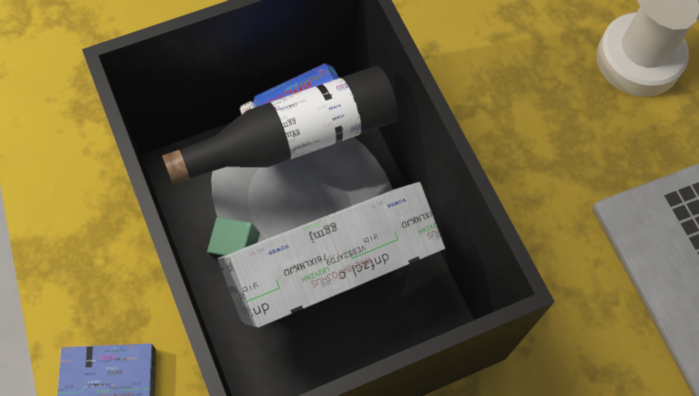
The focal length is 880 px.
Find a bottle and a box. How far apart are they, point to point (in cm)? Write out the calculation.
Bottle: at (292, 126), depth ≈ 84.1 cm
Box: at (330, 255), depth ≈ 80.3 cm
Offset in the image plane ≈ 12.7 cm
Depth offset = 84.1 - 80.3 = 3.8 cm
Straight-line distance = √(offset in the image plane² + depth offset²) = √(12.7² + 3.8²) = 13.3 cm
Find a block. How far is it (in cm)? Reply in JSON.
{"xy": [231, 237], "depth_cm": 85.9}
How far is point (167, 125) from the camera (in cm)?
100.6
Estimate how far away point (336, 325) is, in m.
0.96
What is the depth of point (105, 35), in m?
1.11
